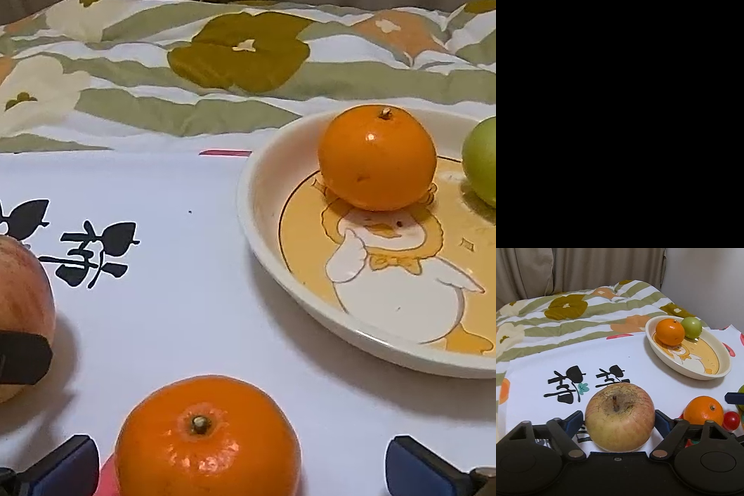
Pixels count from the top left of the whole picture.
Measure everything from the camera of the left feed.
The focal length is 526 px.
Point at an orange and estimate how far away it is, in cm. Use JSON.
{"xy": [208, 462], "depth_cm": 14.3}
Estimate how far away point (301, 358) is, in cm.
21.5
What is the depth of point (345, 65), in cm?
72.0
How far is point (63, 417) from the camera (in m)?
0.201
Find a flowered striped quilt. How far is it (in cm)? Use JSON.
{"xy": [159, 77], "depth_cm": 81.3}
